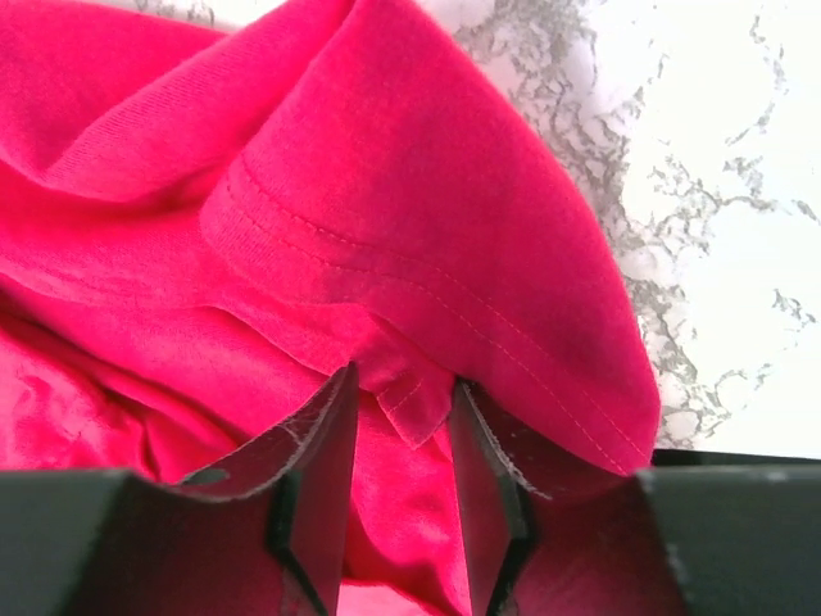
- Test item: indicate whether the cloth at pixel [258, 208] is located left or right of the gripper.
- Left
- How far to go forward till I'm level with the cloth? Answer in centimetres. A rough figure will do.
- Approx. 1 cm
